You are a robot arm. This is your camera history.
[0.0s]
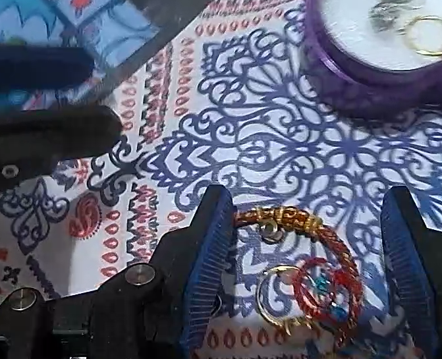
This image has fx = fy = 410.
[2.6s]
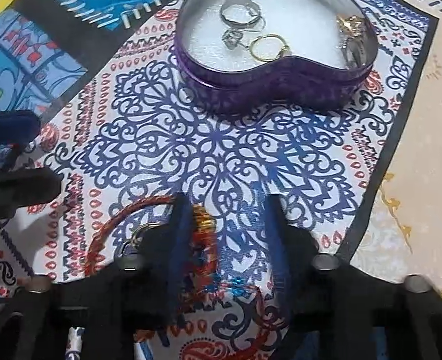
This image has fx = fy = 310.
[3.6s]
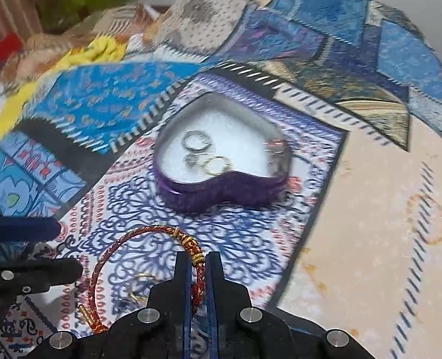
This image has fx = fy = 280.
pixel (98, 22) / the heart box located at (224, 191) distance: 1.202 m
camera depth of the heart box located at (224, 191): 0.192 m
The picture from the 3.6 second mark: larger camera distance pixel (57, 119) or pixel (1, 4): pixel (1, 4)
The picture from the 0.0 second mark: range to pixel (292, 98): 0.144 m
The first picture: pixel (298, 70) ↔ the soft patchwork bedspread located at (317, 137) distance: 0.028 m
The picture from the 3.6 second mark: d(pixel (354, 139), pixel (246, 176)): 0.145 m
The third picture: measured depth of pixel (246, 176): 0.183 m
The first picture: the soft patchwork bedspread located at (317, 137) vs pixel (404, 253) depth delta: 0.044 m
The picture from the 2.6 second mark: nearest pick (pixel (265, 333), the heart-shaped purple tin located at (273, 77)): pixel (265, 333)
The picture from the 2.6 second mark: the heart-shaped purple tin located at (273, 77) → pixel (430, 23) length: 0.149 m
